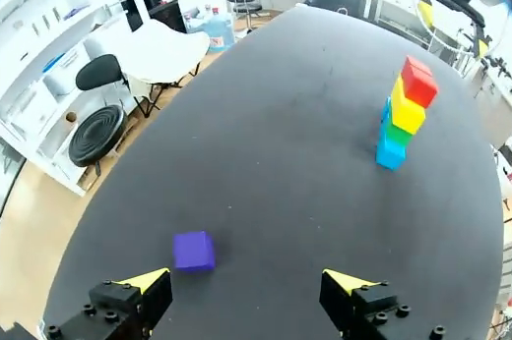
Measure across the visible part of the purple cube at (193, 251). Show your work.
True size ~ 3.5 cm
Edges: (192, 232), (194, 271)
Apparent size = sqrt((194 - 192)**2 + (271 - 232)**2) = 39 px
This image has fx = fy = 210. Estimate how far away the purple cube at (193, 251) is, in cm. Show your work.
Depth = focal length * true size / apparent size = 210 * 3.5 / 39 = 18.8 cm
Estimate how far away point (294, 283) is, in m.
0.182
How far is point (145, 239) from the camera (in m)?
0.214
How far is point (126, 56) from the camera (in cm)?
88.2
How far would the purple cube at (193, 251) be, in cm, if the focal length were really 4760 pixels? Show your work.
Depth = focal length * true size / apparent size = 4760 * 3.5 / 39 = 427.2 cm
